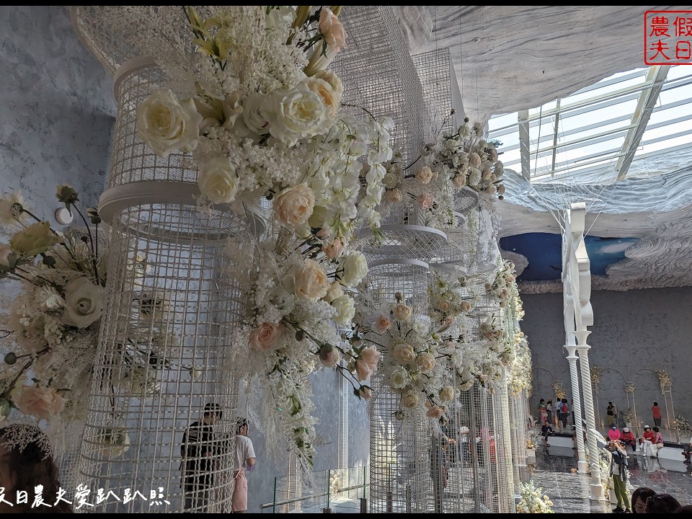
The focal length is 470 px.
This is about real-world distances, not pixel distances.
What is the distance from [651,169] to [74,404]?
1439 cm

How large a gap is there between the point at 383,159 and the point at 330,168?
29 cm

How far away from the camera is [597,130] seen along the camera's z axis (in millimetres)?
11034

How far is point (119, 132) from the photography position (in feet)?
4.18

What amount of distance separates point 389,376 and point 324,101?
1768 mm

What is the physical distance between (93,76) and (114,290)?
245 centimetres

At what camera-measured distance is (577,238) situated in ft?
29.8

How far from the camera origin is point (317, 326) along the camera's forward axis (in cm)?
120

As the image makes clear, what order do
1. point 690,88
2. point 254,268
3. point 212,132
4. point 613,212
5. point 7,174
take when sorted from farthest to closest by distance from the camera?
point 613,212
point 690,88
point 7,174
point 254,268
point 212,132

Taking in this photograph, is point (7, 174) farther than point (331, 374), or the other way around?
point (331, 374)

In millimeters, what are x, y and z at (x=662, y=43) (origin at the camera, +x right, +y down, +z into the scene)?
(3897, -2656, 5765)

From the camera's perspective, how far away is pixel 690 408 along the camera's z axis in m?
16.8

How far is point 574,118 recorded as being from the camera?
34.3 ft

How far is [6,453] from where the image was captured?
1660 millimetres

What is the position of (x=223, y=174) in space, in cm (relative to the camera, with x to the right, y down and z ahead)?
(-27, -19, 102)

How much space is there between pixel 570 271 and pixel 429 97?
7511mm

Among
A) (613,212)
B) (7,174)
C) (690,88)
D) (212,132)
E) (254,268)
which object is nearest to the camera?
(212,132)

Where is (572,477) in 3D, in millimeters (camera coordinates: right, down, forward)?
(5086, 4892, 10494)

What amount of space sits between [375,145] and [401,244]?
1603 millimetres

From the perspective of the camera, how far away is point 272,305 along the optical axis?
1172 millimetres

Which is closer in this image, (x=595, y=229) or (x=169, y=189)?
(x=169, y=189)

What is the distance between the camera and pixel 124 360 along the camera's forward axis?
122 centimetres

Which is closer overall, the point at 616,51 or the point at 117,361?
the point at 117,361
